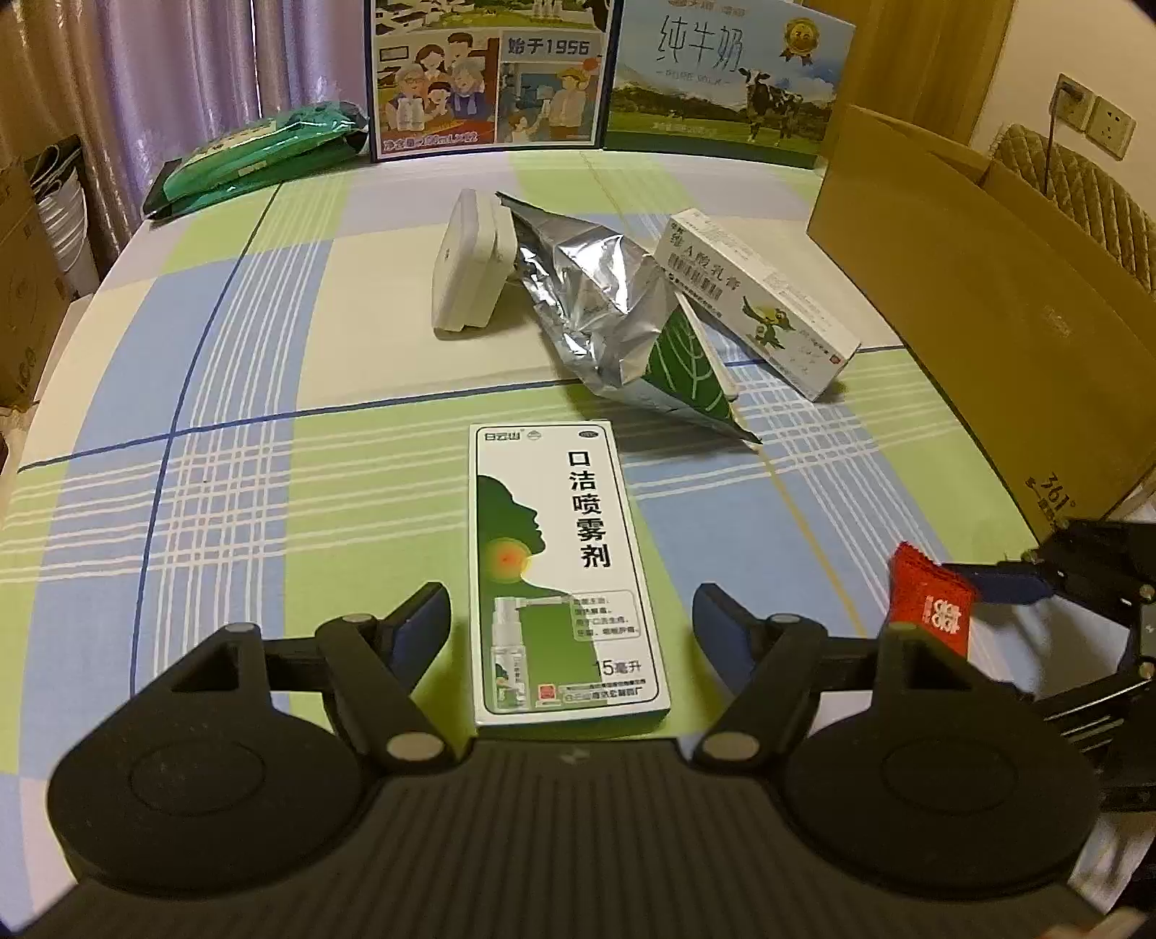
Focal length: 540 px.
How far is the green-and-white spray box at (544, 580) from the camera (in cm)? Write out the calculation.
Physical size ≈ 5.4 cm
Endpoints: (469, 583), (645, 578)
Size in the image = √((645 − 469)² + (583 − 578)²) = 176 px
Depth = focal length × physical size ÷ size in the image = 540 × 5.4 ÷ 176 = 16.6 cm
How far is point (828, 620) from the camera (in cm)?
19.4
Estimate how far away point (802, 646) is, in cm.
8.7
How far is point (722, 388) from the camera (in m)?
0.27
